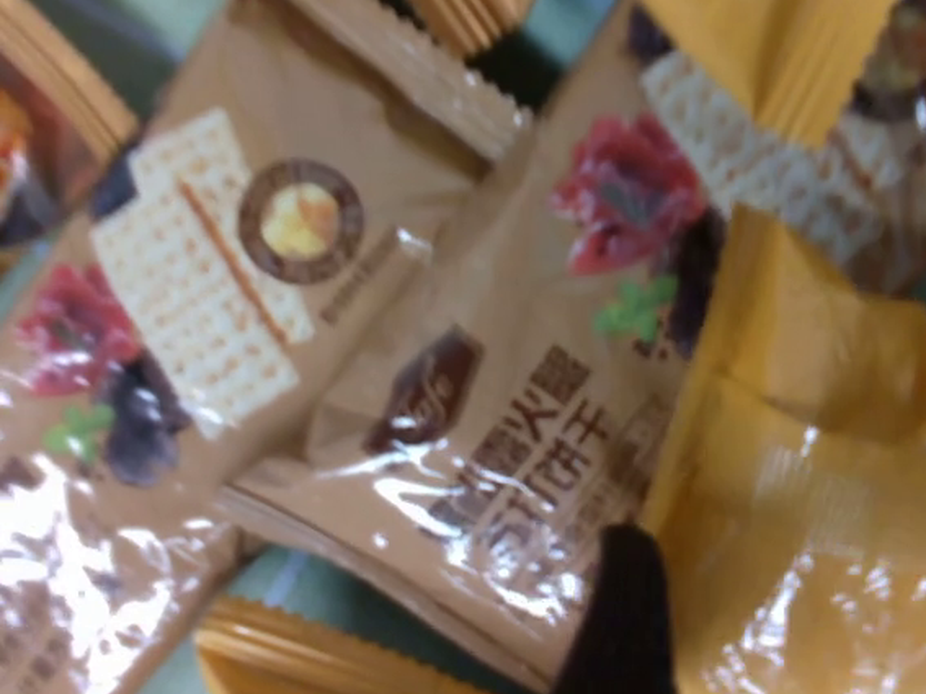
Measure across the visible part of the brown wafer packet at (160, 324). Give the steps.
True span ≈ 4.9 cm
Edges: (52, 253), (304, 420)
Span in pixels = sqrt((304 - 52)^2 + (420 - 253)^2) = 302 px
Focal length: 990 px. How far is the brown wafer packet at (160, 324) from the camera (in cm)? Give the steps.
Depth = focal length * true span / span in pixels = 990 * 4.9 / 302 = 16.1 cm
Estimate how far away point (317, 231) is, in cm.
15.0
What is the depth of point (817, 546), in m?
0.114
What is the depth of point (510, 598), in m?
0.145
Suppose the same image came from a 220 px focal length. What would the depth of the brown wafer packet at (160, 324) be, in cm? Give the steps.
Depth = focal length * true span / span in pixels = 220 * 4.9 / 302 = 3.6 cm
